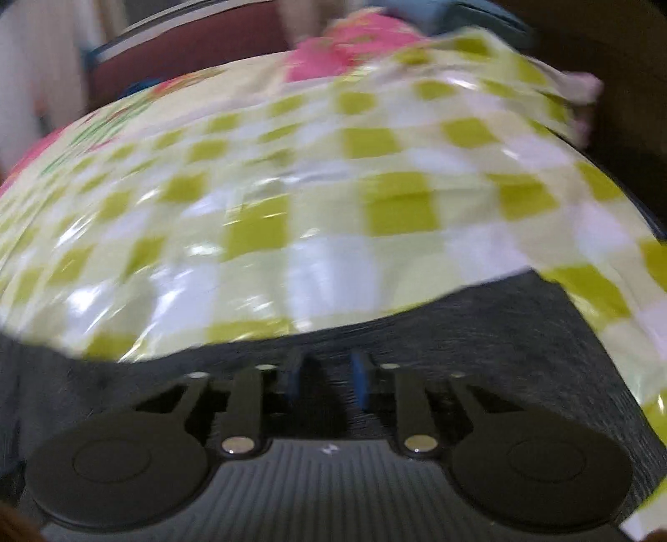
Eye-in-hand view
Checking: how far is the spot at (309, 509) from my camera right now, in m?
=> About 0.039 m
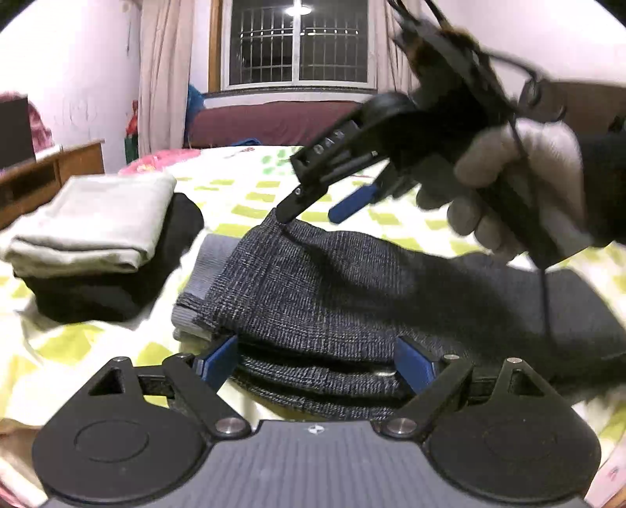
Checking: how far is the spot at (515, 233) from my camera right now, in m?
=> About 0.147 m
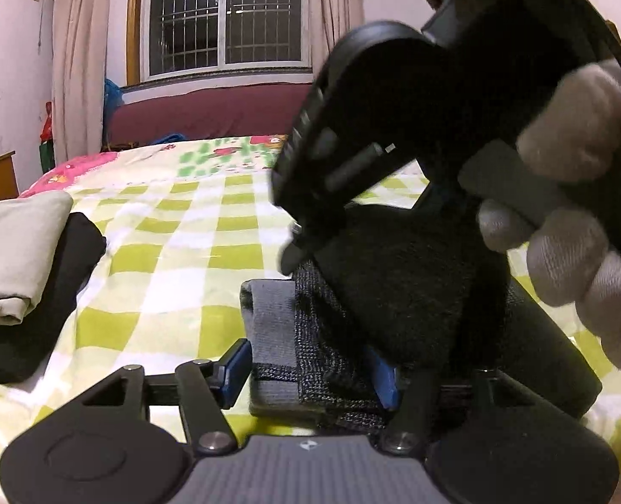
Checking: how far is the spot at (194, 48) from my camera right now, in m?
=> About 2.052 m
